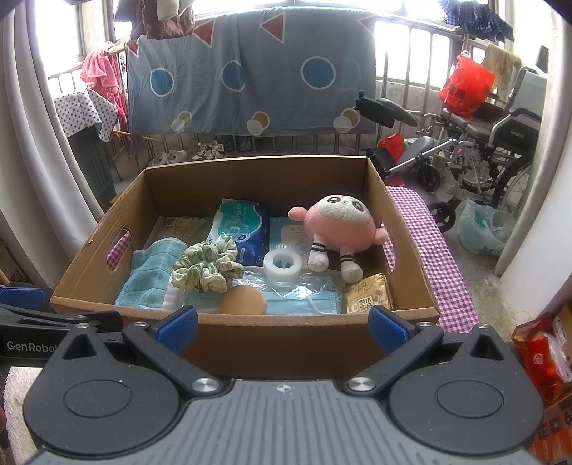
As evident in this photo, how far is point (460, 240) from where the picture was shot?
3.379ft

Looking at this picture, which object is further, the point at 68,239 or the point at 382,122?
the point at 382,122

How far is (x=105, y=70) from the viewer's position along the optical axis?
4.278 ft

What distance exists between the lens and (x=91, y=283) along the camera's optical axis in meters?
0.258

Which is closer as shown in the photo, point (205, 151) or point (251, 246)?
point (251, 246)

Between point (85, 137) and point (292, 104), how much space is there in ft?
4.067

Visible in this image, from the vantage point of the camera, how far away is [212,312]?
28.3cm

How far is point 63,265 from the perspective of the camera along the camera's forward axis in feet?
3.140

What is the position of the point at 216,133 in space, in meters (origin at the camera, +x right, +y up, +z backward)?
(-0.463, 0.762, -1.674)

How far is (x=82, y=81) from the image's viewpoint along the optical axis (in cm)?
125.3

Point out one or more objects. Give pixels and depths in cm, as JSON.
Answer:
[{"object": "green scrunchie", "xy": [207, 268], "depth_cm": 28.1}, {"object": "blue sheet", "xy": [250, 72], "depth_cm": 137.3}, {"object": "gold tissue packet", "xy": [368, 293], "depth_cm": 28.0}, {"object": "tan round sponge", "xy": [243, 300], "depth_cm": 28.5}, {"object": "purple checked cloth", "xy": [429, 243], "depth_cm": 39.8}, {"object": "pink plush toy", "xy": [340, 225], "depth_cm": 31.8}]

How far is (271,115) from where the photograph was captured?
156.1 cm

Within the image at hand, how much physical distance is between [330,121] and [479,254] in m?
1.164

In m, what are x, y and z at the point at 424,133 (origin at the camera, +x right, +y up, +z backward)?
(0.733, 0.583, -1.172)

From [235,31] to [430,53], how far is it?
3.920ft

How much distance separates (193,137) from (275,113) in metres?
0.625

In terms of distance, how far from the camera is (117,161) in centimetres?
162.3
